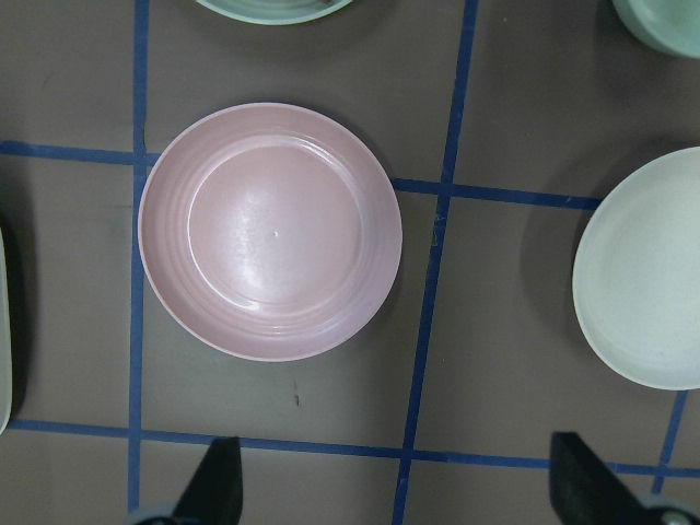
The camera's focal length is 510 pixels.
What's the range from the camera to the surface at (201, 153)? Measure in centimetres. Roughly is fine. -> 39
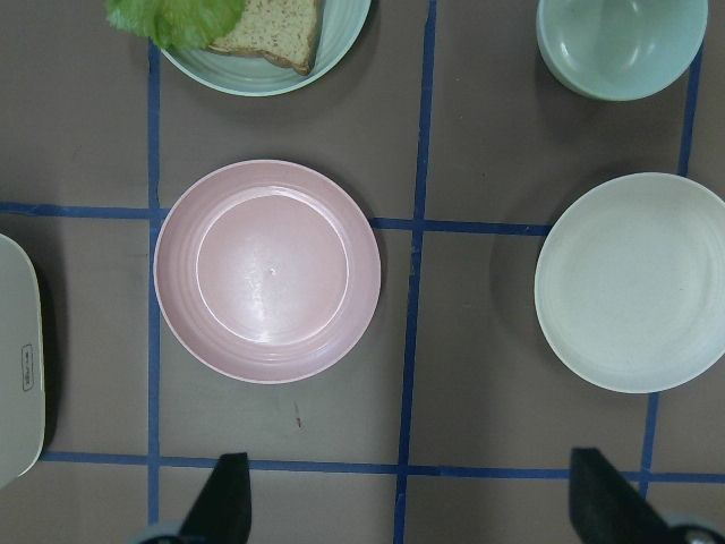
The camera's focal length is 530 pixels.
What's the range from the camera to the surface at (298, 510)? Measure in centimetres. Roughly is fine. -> 52
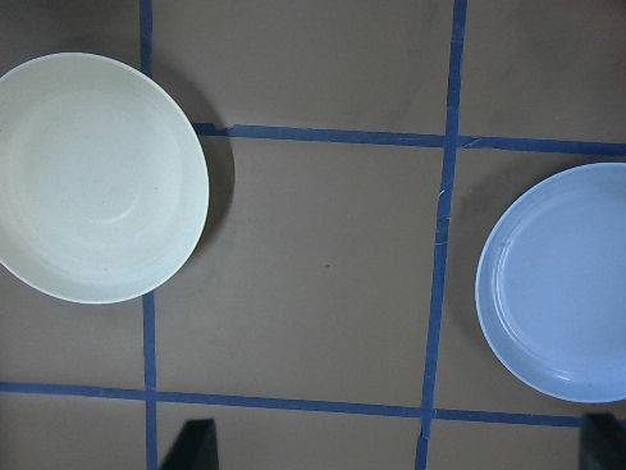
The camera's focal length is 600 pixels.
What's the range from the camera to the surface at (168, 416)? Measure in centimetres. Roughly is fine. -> 55
